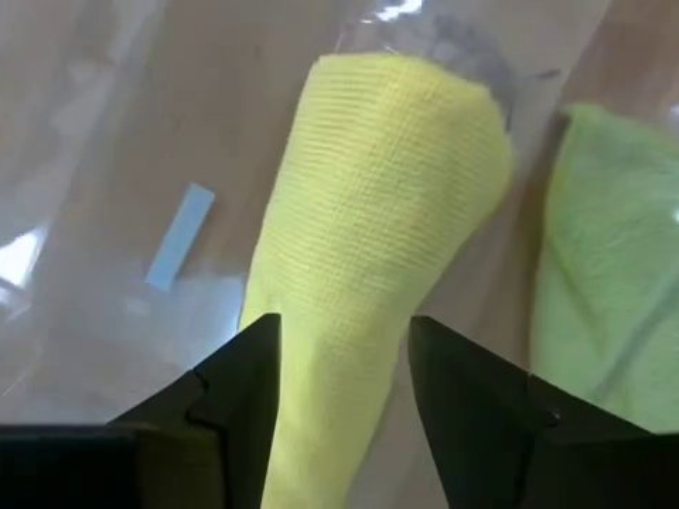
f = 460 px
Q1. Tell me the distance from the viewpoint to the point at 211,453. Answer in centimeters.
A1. 5.1 centimeters

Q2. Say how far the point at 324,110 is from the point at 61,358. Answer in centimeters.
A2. 12.5 centimeters

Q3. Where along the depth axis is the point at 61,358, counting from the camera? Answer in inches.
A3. 6.1 inches

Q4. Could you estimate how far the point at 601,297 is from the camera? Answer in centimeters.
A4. 17.9 centimeters

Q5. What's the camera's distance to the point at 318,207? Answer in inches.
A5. 4.9 inches

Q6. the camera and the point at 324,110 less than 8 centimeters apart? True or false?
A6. false

